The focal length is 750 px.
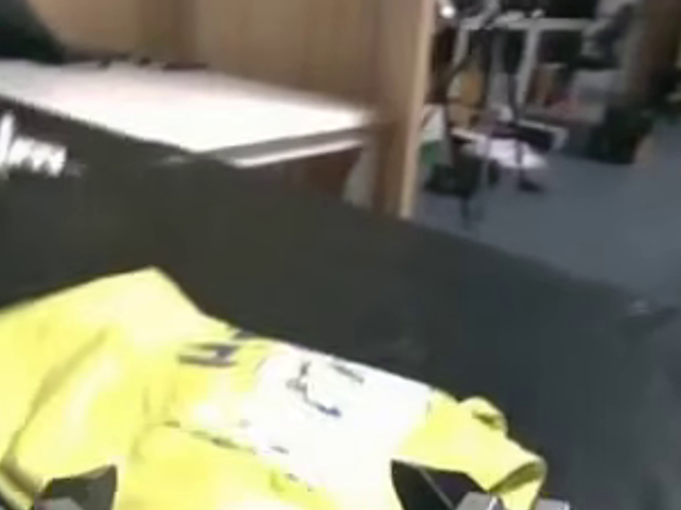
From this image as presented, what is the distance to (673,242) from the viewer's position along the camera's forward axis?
12.090 feet

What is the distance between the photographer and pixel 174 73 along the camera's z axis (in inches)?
65.96

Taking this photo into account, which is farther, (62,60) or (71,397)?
(62,60)

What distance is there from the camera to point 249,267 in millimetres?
612

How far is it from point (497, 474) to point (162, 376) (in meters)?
0.161

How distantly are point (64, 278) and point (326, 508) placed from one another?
346mm

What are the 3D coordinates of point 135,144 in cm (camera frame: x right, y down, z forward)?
(-27.2, -14.6, 97.3)

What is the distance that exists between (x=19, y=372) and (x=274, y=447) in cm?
15.1

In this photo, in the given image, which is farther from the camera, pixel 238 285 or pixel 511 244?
pixel 511 244

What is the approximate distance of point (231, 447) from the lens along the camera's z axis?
1.025 feet

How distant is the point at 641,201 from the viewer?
14.193 feet

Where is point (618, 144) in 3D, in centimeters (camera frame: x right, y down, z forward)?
(178.5, -71.1, 531.1)

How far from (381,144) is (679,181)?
3899mm

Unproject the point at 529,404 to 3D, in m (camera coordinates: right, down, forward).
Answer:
(0.110, 0.089, 0.462)

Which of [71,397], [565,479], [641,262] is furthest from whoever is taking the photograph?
[641,262]

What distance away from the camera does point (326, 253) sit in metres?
0.664

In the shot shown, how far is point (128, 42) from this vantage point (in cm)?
233.3

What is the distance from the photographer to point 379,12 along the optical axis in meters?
1.705

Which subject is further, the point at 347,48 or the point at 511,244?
the point at 511,244

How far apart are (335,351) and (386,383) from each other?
142 millimetres

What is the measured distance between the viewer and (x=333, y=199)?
2.673 feet

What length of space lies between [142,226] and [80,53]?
1.327 metres

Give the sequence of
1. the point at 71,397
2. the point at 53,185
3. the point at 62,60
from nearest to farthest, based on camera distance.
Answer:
the point at 71,397, the point at 53,185, the point at 62,60
